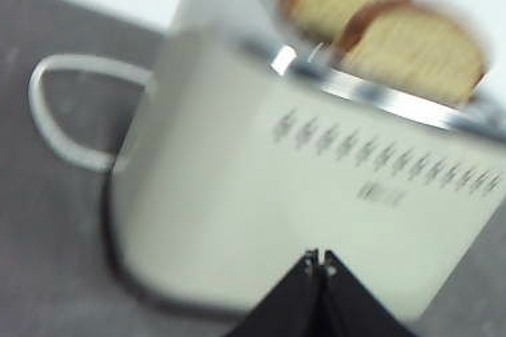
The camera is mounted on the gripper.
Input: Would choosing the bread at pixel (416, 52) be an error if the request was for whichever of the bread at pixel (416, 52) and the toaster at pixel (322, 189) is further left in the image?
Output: Yes.
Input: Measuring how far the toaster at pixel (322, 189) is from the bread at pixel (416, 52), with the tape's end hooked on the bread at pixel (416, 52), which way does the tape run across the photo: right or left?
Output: Left.
